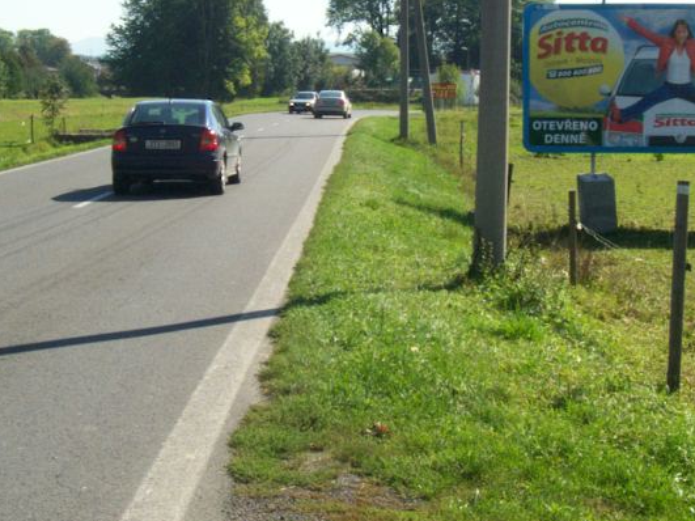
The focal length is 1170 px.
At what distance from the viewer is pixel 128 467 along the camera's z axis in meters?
5.80

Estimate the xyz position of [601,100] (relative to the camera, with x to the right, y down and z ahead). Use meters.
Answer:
(4.35, -2.74, 19.68)

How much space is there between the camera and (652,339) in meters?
10.9

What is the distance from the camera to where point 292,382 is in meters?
7.25

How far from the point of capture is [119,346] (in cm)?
854

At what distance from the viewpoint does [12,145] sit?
38.8 metres

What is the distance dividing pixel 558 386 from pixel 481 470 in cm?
187

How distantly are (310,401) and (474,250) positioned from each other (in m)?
4.85

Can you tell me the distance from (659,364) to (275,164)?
19.1 metres

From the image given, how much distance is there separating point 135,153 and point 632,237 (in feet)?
27.9

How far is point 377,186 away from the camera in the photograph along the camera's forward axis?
21515mm

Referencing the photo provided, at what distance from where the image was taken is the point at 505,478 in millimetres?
5431

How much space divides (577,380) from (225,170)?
1445 centimetres

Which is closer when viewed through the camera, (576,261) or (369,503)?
(369,503)

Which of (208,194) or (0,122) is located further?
(0,122)

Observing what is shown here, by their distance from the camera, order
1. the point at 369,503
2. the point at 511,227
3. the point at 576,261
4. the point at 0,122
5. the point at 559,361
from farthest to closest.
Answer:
the point at 0,122 → the point at 511,227 → the point at 576,261 → the point at 559,361 → the point at 369,503

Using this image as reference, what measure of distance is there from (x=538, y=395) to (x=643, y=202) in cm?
1859

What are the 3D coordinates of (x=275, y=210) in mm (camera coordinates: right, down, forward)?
(-1087, -774, 17784)

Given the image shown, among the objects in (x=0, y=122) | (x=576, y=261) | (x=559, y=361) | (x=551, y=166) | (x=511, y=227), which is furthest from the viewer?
(x=0, y=122)

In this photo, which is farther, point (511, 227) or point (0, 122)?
point (0, 122)

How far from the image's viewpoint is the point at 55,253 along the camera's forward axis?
13.1 meters

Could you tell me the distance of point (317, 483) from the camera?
550cm

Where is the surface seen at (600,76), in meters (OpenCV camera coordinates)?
(4.32, -3.14, 19.63)
